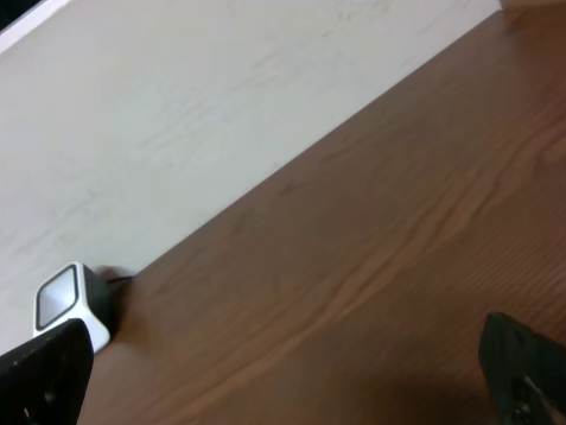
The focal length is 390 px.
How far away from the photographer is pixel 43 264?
0.584m

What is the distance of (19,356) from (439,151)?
41.9 centimetres

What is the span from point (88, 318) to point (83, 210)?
0.554 feet

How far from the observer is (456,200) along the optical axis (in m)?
0.347

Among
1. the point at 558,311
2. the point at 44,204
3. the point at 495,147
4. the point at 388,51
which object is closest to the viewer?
the point at 558,311

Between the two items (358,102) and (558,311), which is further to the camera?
(358,102)

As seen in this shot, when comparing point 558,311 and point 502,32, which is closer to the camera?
point 558,311

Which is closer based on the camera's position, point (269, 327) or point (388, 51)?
point (269, 327)

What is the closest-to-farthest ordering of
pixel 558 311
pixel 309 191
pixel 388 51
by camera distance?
1. pixel 558 311
2. pixel 309 191
3. pixel 388 51

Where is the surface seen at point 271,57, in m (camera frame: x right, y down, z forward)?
(-0.017, -0.224, 0.555)

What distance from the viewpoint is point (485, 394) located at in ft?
0.715

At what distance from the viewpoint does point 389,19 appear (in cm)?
57.8

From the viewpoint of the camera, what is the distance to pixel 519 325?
0.083m

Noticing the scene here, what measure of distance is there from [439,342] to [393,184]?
200 mm

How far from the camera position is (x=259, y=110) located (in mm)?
578

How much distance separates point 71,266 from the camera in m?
0.546

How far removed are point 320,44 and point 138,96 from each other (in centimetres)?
27.3

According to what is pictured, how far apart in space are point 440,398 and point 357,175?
0.953ft

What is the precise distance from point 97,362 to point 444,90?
0.574 meters

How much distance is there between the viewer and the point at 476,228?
1.020ft

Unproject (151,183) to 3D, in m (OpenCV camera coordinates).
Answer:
(-0.199, -0.044, 0.579)

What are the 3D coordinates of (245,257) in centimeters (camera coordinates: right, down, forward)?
(-4.7, 5.5, 47.9)

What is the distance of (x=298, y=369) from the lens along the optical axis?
12.01 inches
